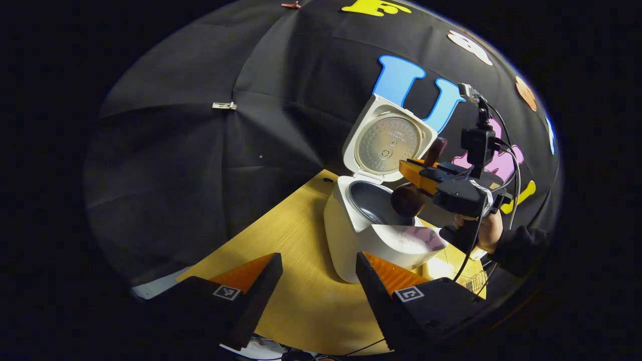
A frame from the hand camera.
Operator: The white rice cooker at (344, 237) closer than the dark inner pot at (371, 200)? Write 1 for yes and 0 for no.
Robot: 1
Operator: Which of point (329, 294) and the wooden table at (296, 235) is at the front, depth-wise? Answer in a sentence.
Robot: Of point (329, 294) and the wooden table at (296, 235), the camera is closer to point (329, 294).
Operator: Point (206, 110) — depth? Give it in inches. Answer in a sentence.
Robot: The range from the camera to point (206, 110) is 15.0 in.
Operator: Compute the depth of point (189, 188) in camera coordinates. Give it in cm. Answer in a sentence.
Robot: In camera coordinates, point (189, 188) has a depth of 47.1 cm.
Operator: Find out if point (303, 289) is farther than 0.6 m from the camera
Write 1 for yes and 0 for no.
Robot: 0
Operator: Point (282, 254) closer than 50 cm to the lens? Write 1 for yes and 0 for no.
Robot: 1
